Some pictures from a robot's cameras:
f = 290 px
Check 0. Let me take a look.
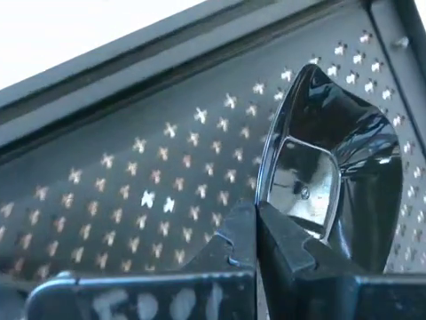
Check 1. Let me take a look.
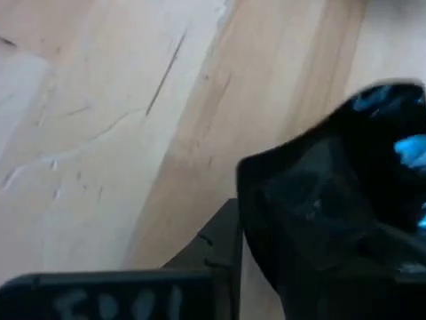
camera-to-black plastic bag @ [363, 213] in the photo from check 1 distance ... 0.120 m
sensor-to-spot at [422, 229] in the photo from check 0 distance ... 0.153 m
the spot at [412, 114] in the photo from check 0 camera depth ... 0.148 m
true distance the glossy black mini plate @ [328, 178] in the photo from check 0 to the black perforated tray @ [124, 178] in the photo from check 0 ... 0.093 m
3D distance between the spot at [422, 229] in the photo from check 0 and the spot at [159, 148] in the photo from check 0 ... 0.151 m
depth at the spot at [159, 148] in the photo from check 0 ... 0.136 m
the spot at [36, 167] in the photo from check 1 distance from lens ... 0.094 m
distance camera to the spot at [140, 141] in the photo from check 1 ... 0.106 m
